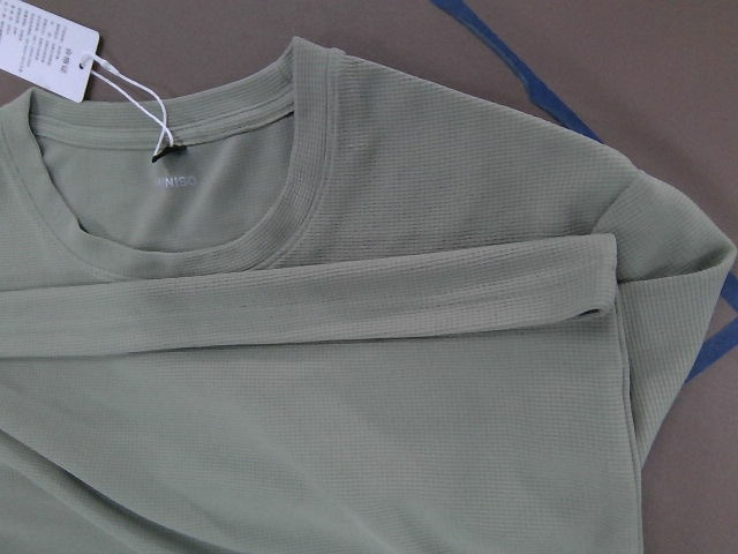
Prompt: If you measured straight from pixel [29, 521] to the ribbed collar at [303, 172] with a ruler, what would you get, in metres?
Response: around 0.295 m

